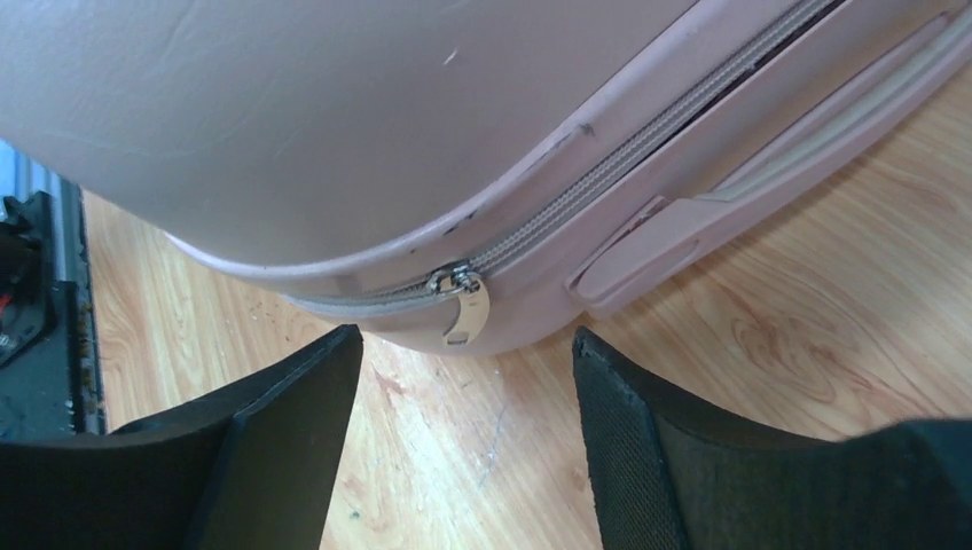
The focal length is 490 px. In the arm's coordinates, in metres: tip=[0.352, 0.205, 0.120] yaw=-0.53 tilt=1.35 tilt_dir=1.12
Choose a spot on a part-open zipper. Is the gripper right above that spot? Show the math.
Part-open zipper: at (456, 281)
Where the gripper would land: (462, 336)
Offset right in the image ≈ 0.008 m
Offset up in the image ≈ 0.007 m
Image right, in the arm's axes = (cos(yaw), sin(yaw)) = (cos(-0.53), sin(-0.53)) = (0.863, -0.506)
Image up, in the arm's axes = (-sin(yaw), cos(yaw)) = (0.506, 0.863)
Move = offset right * image right + offset up * image up = 0.008 * (0.863, -0.506) + 0.007 * (0.506, 0.863) = (0.010, 0.002) m
Goal = tip + move = (0.352, 0.205) + (0.010, 0.002) = (0.362, 0.207) m
Distance to move = sqrt(0.010^2 + 0.002^2) = 0.010 m
Lined up (within 0.02 m)? 0.010 < 0.02, so yes
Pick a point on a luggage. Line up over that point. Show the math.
Luggage: at (451, 166)
Where the gripper would land: (462, 336)
Offset right in the image ≈ 0.020 m, after correcting for the viewing angle (in raw pixels, the point is left of the landing spot)
Offset up in the image ≈ 0.017 m
Image right, in the arm's axes = (cos(yaw), sin(yaw)) = (cos(-0.53), sin(-0.53)) = (0.863, -0.506)
Image up, in the arm's axes = (-sin(yaw), cos(yaw)) = (0.506, 0.863)
Move = offset right * image right + offset up * image up = 0.020 * (0.863, -0.506) + 0.017 * (0.506, 0.863) = (0.026, 0.005) m
Goal = tip + move = (0.352, 0.205) + (0.026, 0.005) = (0.378, 0.210) m
Distance to move = sqrt(0.026^2 + 0.005^2) = 0.026 m
Lined up to begin with (within 0.02 m)? 0.026 >= 0.02, so no
